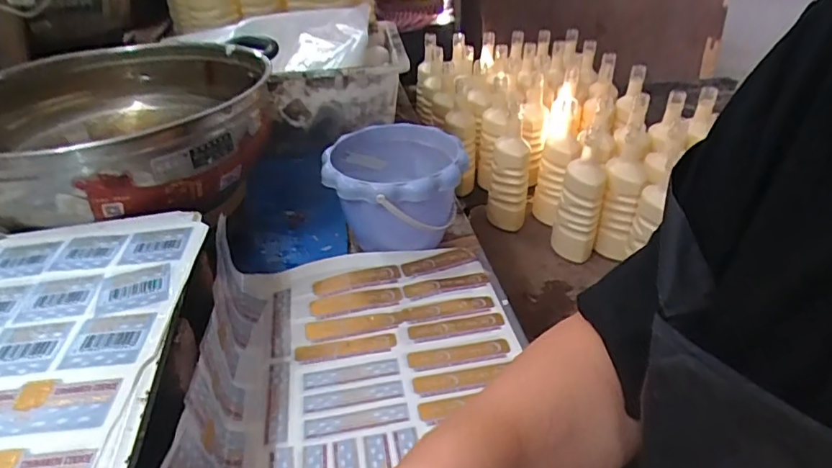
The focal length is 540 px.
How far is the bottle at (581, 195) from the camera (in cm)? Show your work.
Endpoints: (597, 130), (567, 260)
Actual span ≈ 26.3 cm
Span in the image = √((597 − 567)² + (260 − 130)²) = 133 px
Depth = focal length × actual span ÷ span in the image = 540 × 26.3 ÷ 133 = 106.8 cm
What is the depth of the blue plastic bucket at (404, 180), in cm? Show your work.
Endpoints: (321, 165), (468, 165)
Actual span ≈ 17.1 cm
Span in the image = 468 − 321 = 147 px
Depth = focal length × actual span ÷ span in the image = 540 × 17.1 ÷ 147 = 62.8 cm
